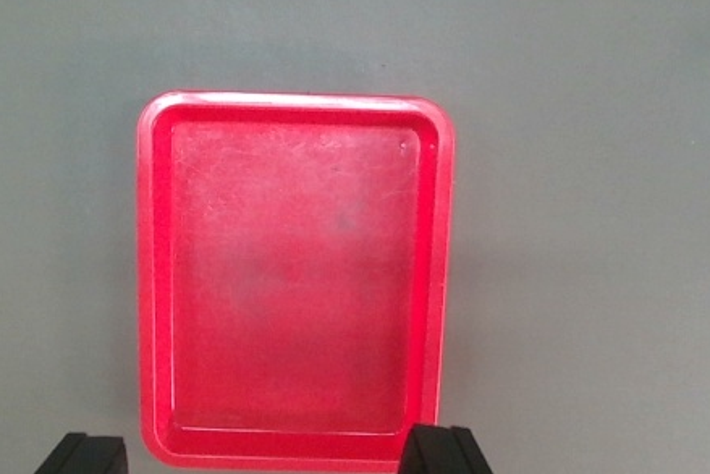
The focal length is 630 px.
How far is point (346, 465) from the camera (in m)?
0.565
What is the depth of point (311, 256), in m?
0.562
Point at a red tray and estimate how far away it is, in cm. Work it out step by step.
Pixel: (295, 212)
Edges: (286, 470), (297, 96)
Size in pixels = sqrt((297 - 286)^2 + (470 - 96)^2) = 374 px
Actual size ≈ 33.0 cm
Depth = focal length * actual size / size in pixels = 630 * 33.0 / 374 = 55.6 cm
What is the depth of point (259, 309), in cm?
57.0
